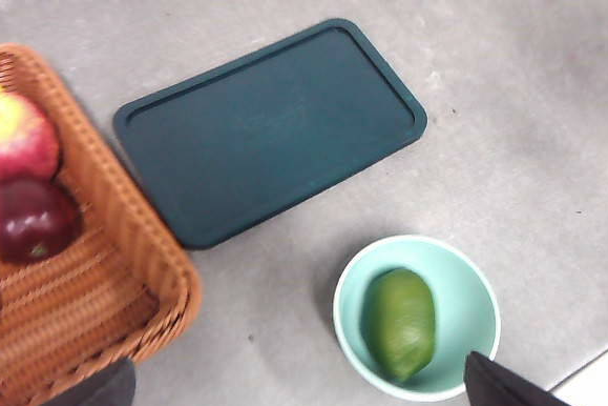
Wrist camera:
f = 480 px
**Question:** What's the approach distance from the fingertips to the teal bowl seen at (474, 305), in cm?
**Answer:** 22

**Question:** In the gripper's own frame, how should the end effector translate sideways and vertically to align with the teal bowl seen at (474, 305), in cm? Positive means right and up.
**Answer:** 13, -9

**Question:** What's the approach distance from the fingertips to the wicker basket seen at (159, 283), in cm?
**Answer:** 22

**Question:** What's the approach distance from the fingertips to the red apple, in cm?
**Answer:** 25

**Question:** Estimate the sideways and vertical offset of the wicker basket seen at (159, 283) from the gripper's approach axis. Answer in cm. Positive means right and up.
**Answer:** -11, -8

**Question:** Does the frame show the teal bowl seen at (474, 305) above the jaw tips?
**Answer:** yes

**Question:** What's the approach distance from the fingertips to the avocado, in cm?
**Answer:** 20

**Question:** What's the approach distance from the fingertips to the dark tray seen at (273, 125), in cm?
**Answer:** 36

